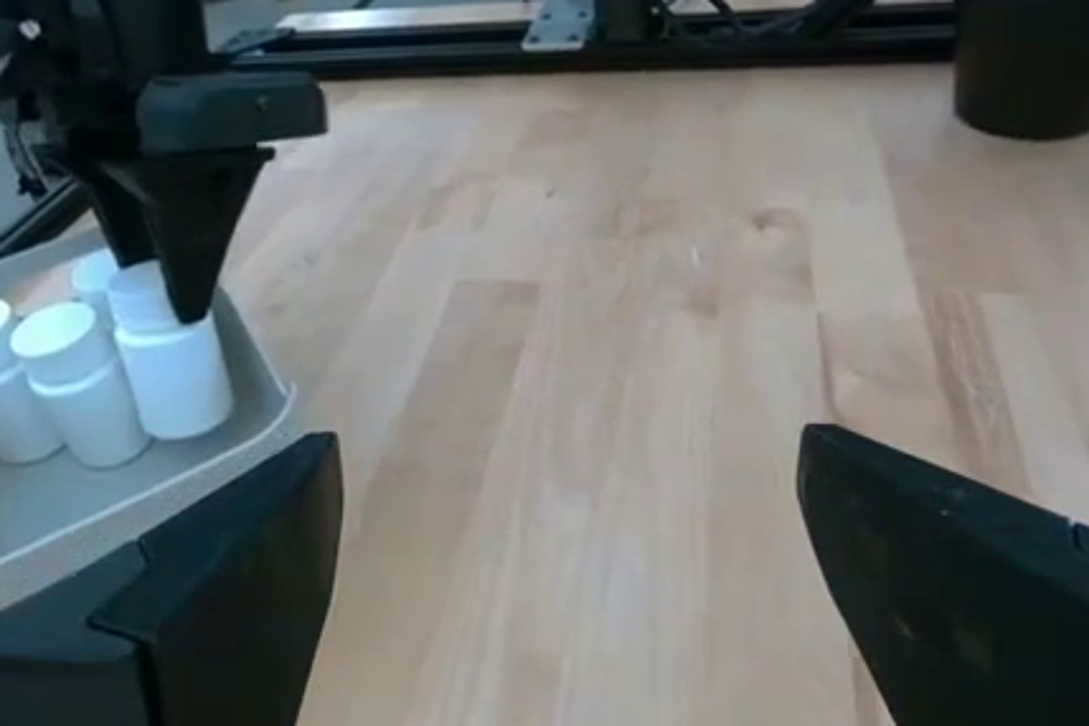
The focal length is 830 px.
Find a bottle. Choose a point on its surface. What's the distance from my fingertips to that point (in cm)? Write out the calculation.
Where the fingertips would meet: at (565, 456), depth ≈ 11.0 cm
Bottle: at (62, 341), depth ≈ 34.4 cm
Forward = object depth - fingertip depth = 34.4 - 11.0 = 23.4 cm
Right of the fingertips ≈ -19.0 cm
Down from the fingertips ≈ -0.7 cm
Distance = √(forward² + right² + down²) = √(23.4² + (-19.0)² + (-0.7)²) = 30.2 cm
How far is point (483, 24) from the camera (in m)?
0.740
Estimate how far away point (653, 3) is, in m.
0.658
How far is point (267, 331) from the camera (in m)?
0.455
